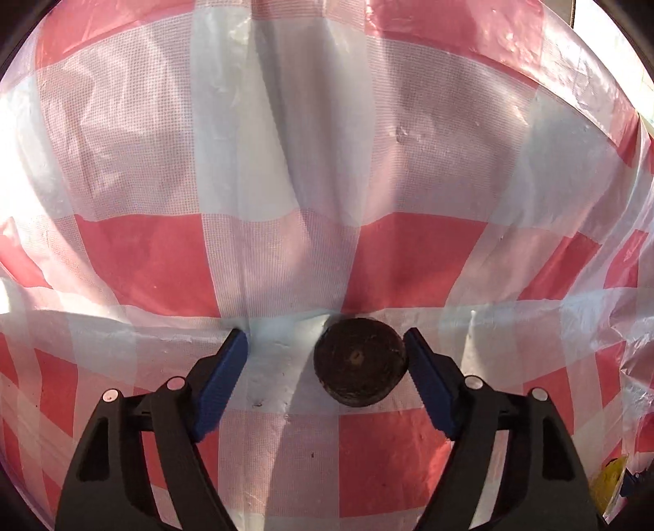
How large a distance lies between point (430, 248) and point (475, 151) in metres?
0.041

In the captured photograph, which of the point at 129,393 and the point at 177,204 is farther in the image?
the point at 129,393

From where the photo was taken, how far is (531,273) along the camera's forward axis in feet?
0.345

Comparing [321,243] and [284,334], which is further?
[284,334]

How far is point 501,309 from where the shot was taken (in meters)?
0.124

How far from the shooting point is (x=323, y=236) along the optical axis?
78 mm

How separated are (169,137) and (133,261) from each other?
1.98 inches

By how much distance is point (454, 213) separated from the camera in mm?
78

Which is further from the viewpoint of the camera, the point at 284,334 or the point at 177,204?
the point at 284,334

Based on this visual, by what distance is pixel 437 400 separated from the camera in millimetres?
71

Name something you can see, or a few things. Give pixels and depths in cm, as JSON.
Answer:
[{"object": "checked cloth", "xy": [286, 262], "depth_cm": 8.4}, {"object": "dark round fruit", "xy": [360, 362], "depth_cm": 9.8}]

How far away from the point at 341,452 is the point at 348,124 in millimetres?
124

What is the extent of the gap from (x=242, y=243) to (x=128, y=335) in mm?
98

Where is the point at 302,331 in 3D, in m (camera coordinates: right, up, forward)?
(-0.011, -0.029, 0.115)

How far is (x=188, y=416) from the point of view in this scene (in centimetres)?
6.0

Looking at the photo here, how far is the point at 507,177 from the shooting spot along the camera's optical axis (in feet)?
0.215

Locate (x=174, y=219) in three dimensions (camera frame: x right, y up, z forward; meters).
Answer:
(-0.044, 0.014, 0.063)

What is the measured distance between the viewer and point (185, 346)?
0.109 m
